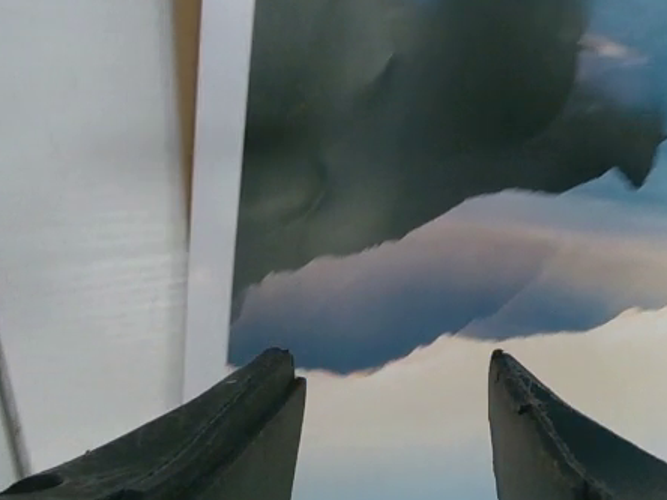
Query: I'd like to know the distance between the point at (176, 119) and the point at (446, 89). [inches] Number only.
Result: 3.8
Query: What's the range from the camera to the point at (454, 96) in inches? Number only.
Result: 9.7
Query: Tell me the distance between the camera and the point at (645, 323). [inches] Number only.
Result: 11.9
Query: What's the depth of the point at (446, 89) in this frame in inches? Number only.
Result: 9.6
